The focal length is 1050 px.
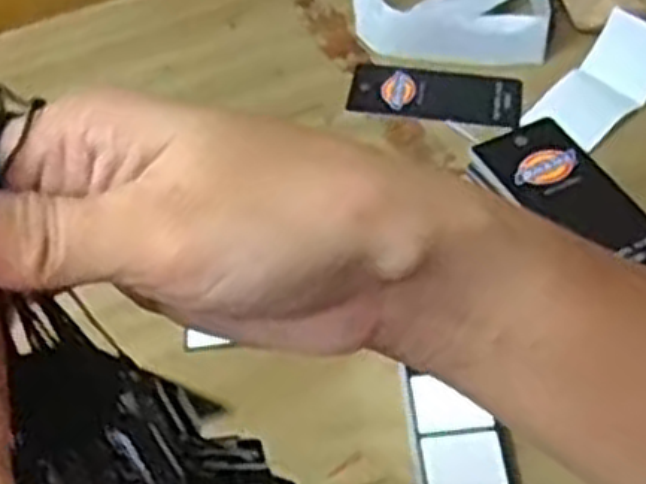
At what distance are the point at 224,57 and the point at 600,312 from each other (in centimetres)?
48.5

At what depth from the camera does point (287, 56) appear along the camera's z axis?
69.0 cm

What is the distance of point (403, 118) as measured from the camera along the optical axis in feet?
2.104

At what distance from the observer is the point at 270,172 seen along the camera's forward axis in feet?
0.689

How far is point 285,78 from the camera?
67.9 centimetres

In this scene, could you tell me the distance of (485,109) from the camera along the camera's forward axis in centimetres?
65.2

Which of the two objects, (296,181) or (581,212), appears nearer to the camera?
(296,181)

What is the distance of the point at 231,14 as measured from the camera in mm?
714

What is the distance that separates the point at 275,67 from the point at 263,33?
1.31 inches

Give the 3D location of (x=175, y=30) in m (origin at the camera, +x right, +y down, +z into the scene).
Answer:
(-0.098, -0.141, 0.703)

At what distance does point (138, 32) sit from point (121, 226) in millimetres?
521

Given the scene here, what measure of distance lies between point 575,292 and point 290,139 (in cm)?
7.7

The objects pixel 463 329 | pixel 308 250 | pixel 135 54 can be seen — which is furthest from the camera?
pixel 135 54

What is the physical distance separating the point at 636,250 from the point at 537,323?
0.258 metres

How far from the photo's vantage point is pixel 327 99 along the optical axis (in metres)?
0.662

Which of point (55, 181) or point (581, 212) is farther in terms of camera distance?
point (581, 212)

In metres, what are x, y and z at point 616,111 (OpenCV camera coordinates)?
(0.188, -0.083, 0.656)

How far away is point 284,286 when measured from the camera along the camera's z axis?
211 millimetres

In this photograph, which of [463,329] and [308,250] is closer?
[308,250]

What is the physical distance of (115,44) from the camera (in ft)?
2.268

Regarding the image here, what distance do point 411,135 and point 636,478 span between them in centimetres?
39.1

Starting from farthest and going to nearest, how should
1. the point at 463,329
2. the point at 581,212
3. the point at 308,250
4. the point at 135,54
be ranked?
the point at 135,54, the point at 581,212, the point at 463,329, the point at 308,250

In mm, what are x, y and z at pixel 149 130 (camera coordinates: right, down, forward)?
(-35, -22, 212)
